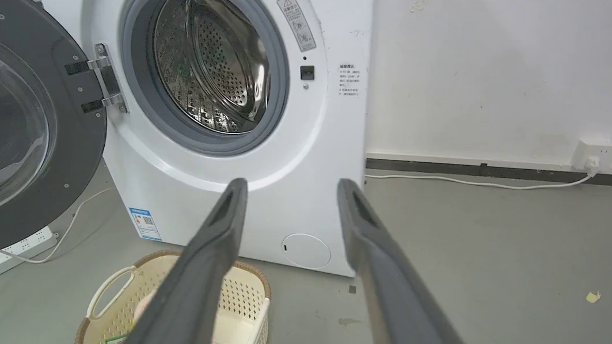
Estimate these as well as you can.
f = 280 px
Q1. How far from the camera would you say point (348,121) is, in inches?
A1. 18.0 in

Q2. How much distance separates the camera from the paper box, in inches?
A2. not visible

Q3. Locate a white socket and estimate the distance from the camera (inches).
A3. (595,153), 33.9 in

